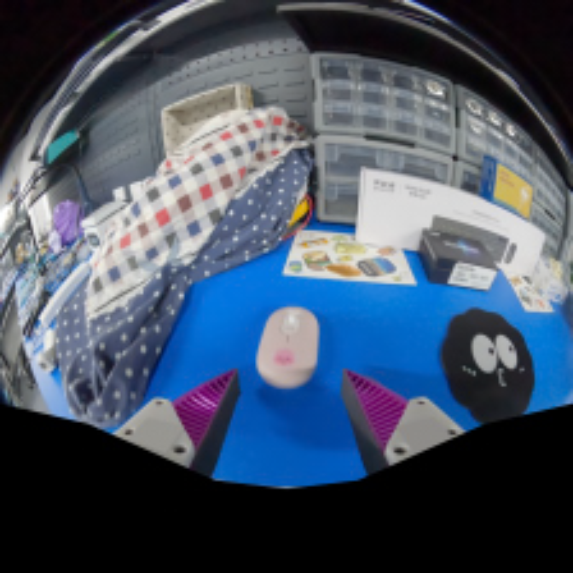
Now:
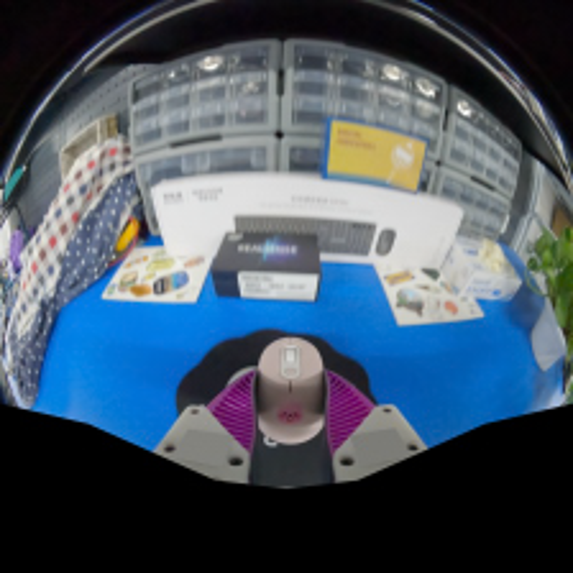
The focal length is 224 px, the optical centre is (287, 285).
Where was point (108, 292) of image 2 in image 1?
[292, 269]
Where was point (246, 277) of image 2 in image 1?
[460, 267]
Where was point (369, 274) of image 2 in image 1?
[502, 276]
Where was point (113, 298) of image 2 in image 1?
[305, 275]
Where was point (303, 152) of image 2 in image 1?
[469, 176]
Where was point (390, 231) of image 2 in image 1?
[514, 246]
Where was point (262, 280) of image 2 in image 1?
[468, 270]
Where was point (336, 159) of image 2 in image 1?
[498, 190]
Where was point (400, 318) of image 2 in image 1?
[525, 308]
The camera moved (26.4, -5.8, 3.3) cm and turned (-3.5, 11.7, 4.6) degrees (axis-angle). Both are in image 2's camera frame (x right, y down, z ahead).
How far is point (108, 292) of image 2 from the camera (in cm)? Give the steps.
In image 1: (292, 269)
Lens distortion: too large to triangulate
Depth by eye ≈ 31.5 cm
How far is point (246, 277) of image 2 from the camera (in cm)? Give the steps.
In image 1: (460, 267)
Lens distortion: too large to triangulate
Depth by eye ≈ 29.1 cm
